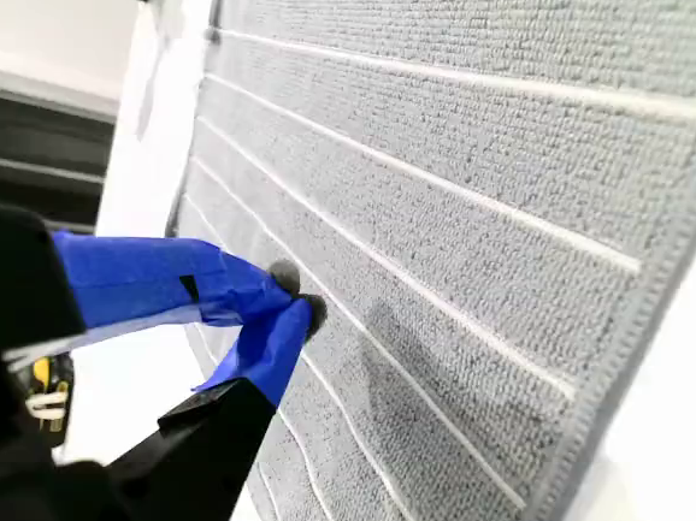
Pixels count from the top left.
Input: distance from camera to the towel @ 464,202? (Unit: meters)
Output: Around 0.131 m.
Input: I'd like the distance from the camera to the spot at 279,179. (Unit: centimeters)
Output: 22.4 cm, roughly.
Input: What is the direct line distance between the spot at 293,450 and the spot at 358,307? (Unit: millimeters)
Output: About 59 mm, straight-line.
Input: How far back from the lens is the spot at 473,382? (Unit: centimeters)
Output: 12.1 cm, roughly.
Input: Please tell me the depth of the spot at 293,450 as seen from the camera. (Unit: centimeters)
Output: Estimated at 18.5 cm.
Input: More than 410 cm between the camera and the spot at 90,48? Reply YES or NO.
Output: NO
